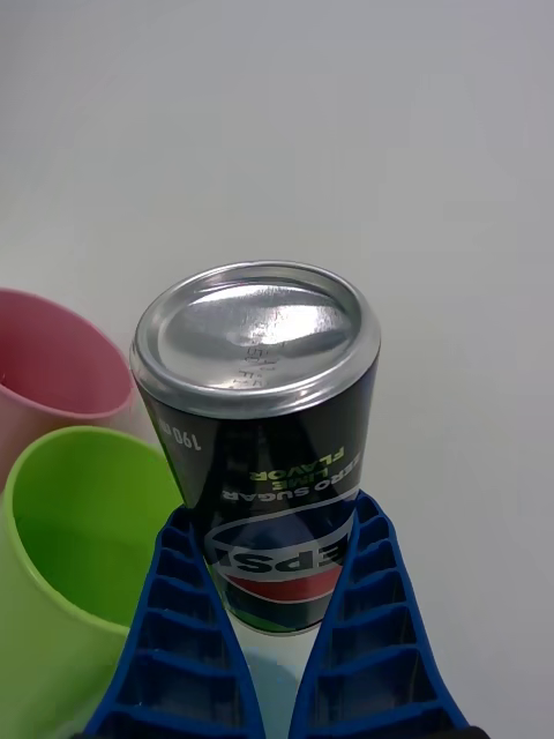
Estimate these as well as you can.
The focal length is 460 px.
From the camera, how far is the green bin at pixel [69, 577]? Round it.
approximately 43 cm
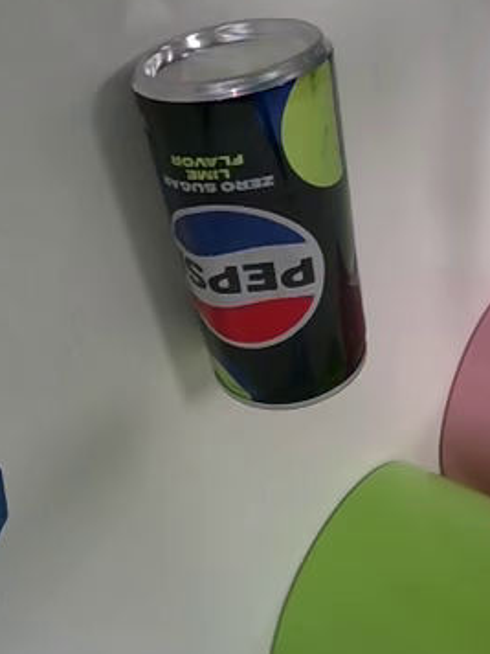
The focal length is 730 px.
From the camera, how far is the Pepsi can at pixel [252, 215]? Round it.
approximately 18 cm
